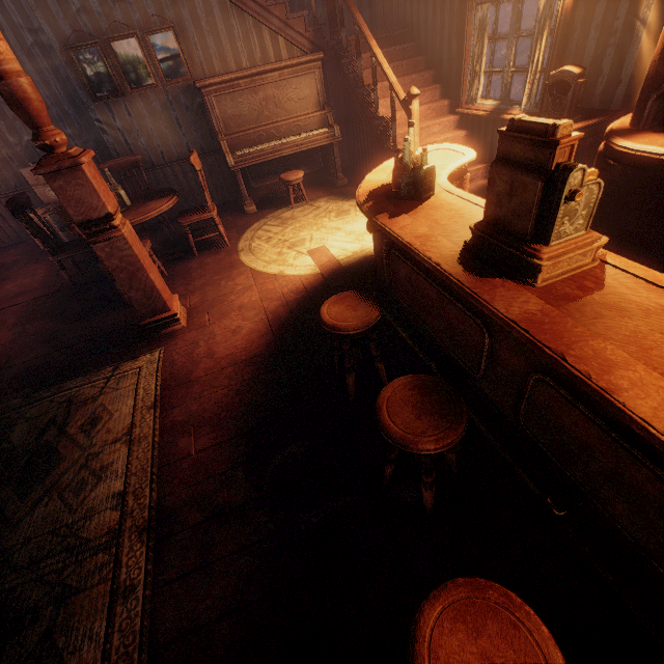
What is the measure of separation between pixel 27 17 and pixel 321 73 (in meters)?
4.62

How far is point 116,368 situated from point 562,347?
3.47 meters

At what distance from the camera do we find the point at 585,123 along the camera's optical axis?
3135 millimetres

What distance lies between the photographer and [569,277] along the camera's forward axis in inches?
60.6

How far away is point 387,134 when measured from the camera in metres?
5.03

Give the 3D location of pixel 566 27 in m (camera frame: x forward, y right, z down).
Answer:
(3.43, 2.43, -3.15)

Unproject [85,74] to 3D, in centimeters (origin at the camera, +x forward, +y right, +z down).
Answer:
(480, -357, -373)

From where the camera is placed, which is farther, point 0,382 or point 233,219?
point 233,219

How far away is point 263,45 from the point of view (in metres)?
5.30

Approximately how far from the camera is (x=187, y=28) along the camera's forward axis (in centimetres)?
491

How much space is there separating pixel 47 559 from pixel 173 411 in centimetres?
107

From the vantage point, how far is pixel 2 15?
5.06 m

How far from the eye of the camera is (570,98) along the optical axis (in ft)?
10.2

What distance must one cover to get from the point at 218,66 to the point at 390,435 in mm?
6383

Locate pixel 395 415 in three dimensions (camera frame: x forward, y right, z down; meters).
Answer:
(1.47, 0.28, 0.37)

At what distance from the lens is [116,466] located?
2.31 m

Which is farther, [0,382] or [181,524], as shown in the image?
[0,382]

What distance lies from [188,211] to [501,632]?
5.17 metres

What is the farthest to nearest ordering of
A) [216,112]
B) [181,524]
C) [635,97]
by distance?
[216,112]
[635,97]
[181,524]

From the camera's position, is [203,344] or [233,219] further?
[233,219]

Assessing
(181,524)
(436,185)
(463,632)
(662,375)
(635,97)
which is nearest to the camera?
(463,632)

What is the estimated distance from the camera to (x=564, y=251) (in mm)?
1472

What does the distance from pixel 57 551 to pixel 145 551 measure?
55 cm
